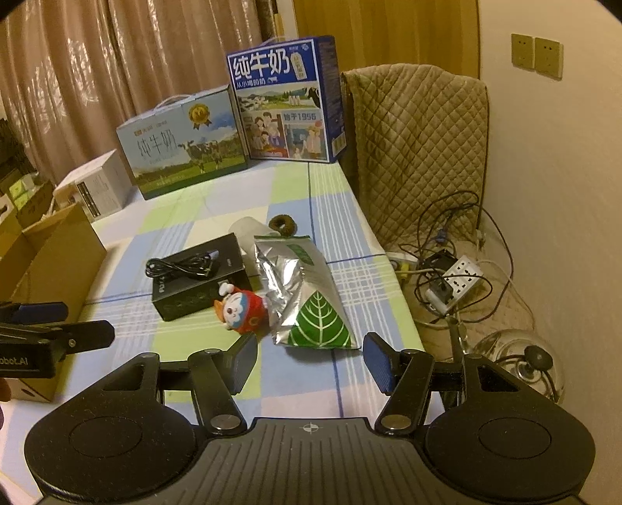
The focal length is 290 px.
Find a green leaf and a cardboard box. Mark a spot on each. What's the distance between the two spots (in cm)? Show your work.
Green leaf: pixel (320, 326), depth ≈ 28.5 cm
Cardboard box: pixel (288, 91), depth ≈ 51.7 cm
Offset in the image plane ≈ 42.7 cm
Depth offset = 51.7 − 28.5 = 23.2 cm
Distance = √(offset in the image plane² + depth offset²) = √(42.7² + 23.2²) = 48.6 cm
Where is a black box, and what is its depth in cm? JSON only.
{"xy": [178, 297], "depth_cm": 33.3}
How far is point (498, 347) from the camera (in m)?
0.404
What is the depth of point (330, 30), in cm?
51.1
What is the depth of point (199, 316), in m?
0.354
